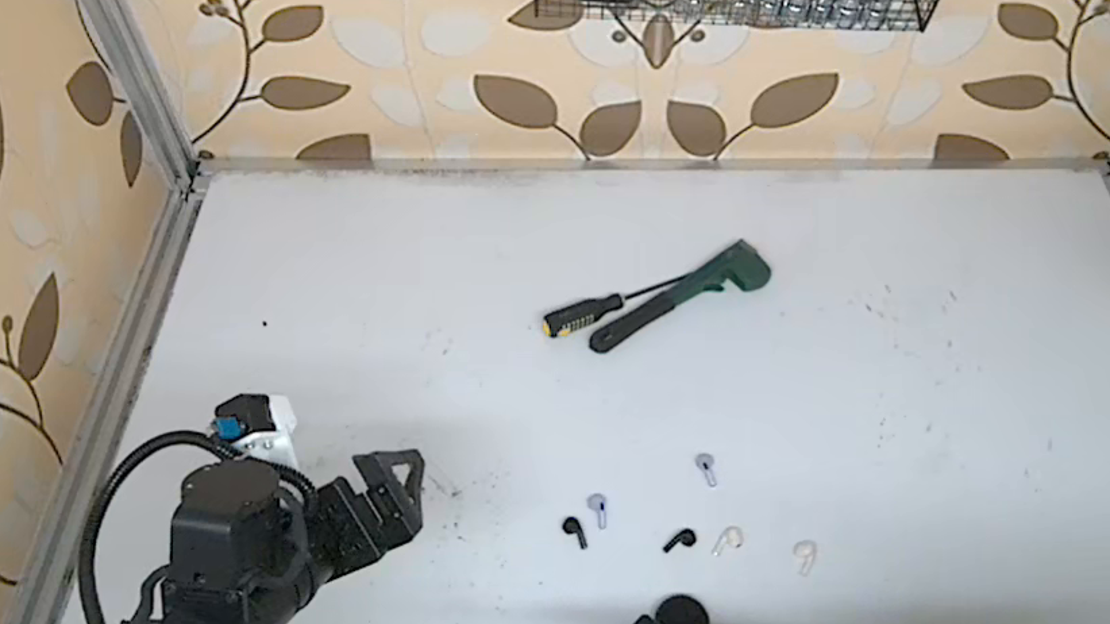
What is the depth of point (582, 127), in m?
1.225
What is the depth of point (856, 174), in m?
1.223
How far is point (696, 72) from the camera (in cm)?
114.8
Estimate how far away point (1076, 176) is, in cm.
121.8
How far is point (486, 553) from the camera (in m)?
0.921
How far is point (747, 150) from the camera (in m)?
1.243
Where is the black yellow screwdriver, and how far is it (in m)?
(557, 324), 1.051 m
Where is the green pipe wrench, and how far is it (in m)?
(742, 266), 1.109 m
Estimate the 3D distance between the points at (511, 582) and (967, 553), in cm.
41.9
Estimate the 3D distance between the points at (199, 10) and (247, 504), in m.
0.708
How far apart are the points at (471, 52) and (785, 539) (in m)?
0.625
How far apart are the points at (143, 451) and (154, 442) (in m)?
0.010
